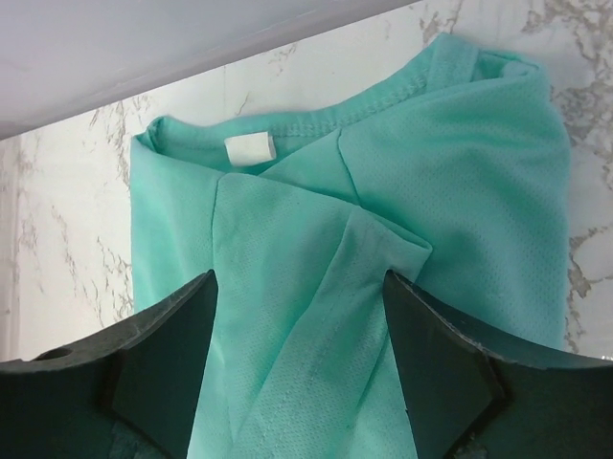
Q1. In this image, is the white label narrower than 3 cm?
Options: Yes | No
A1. Yes

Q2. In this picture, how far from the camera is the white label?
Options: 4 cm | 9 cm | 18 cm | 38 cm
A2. 18 cm

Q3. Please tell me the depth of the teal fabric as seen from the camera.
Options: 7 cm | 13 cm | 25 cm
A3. 13 cm

